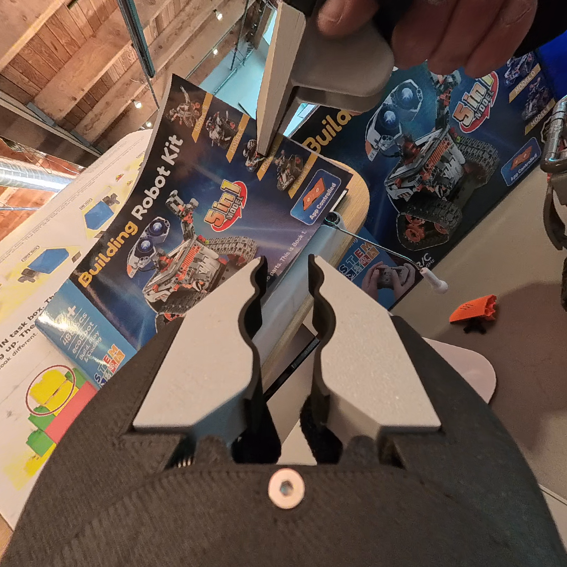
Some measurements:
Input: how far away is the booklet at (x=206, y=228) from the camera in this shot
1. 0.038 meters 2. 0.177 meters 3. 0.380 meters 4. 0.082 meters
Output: 2. 0.177 meters
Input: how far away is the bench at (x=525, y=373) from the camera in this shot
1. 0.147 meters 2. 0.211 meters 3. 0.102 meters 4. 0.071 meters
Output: 2. 0.211 meters
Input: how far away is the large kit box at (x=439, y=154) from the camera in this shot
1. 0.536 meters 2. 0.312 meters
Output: 2. 0.312 meters
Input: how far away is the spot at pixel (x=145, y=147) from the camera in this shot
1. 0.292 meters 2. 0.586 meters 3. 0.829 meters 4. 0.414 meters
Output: 1. 0.292 meters
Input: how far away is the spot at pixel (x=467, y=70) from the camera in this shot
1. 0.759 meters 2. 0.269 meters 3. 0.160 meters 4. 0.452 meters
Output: 3. 0.160 meters
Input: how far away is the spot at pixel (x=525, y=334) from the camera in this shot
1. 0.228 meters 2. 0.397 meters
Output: 1. 0.228 meters
